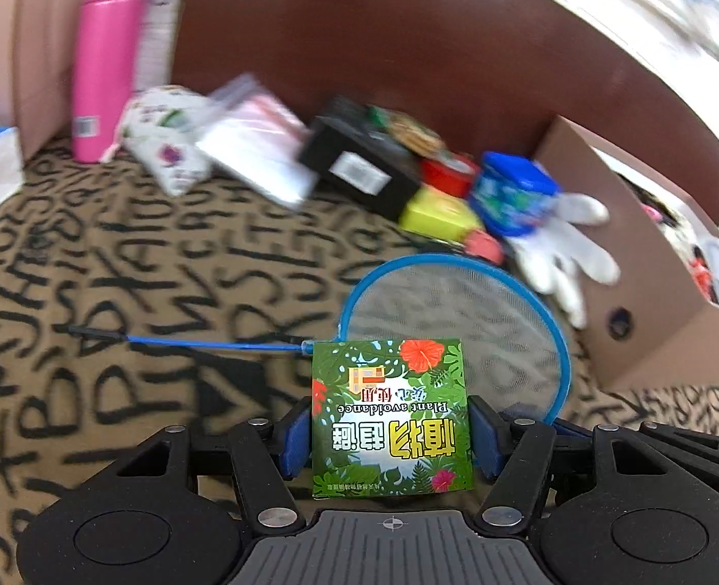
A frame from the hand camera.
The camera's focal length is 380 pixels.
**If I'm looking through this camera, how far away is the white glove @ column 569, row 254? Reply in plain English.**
11.8 inches.

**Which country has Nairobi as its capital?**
Kenya

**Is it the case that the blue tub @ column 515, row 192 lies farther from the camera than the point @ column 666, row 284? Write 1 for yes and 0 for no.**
1

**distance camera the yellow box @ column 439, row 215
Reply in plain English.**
Close to 12.0 inches.

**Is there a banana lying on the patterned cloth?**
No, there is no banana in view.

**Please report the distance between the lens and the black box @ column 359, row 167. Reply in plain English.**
Somewhere near 11.1 inches.

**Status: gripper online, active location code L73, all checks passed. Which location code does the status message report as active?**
The active location code is L73.

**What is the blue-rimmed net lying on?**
A brown cloth with black lettering

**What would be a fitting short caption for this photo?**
Gripper holding a green floral box

